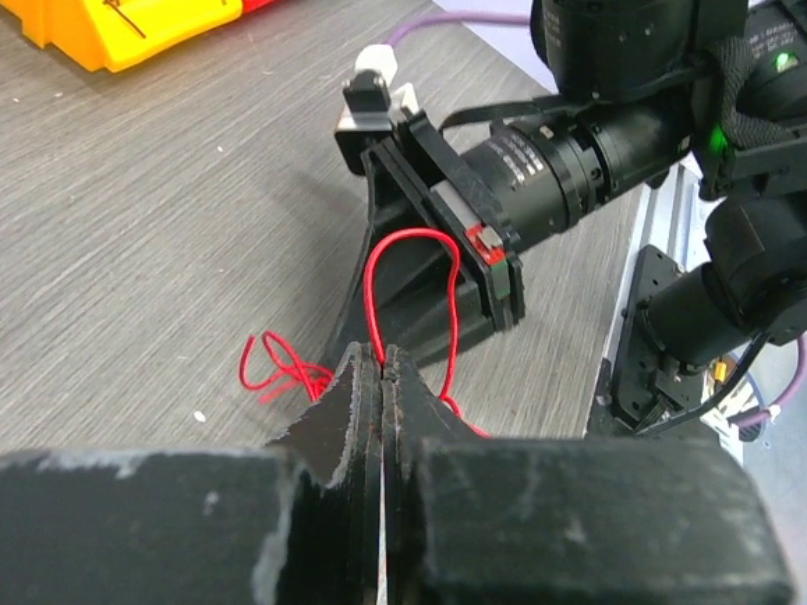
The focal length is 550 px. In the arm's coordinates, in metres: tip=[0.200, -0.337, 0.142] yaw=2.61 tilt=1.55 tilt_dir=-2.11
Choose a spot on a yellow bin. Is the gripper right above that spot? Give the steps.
Yellow bin: at (110, 10)
Where the gripper would land: (268, 497)
Gap right in the picture ≈ -0.132 m
Gap up in the picture ≈ 0.221 m
Picture right, in the arm's axes = (cos(yaw), sin(yaw)) = (cos(2.61), sin(2.61)) = (-0.862, 0.507)
Picture up, in the arm's axes = (-sin(yaw), cos(yaw)) = (-0.507, -0.862)
Move = gap right × picture right + gap up × picture up = -0.132 × (-0.862, 0.507) + 0.221 × (-0.507, -0.862) = (0.002, -0.257) m
Target = tip + move = (0.200, -0.337) + (0.002, -0.257) = (0.202, -0.594) m
Distance to move = √(0.002² + (-0.257)²) = 0.257 m
Lined up (within 0.02 m)? 0.257 ≥ 0.02, so no
